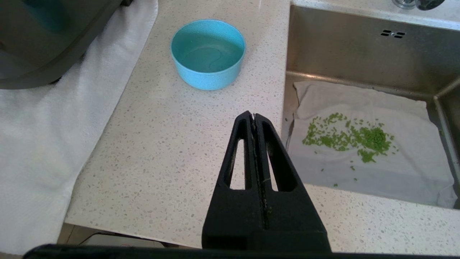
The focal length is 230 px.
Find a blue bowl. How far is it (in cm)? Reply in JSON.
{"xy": [208, 45], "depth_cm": 39.7}
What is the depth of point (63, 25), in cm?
29.5
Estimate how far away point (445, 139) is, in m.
0.626
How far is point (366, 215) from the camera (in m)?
0.289
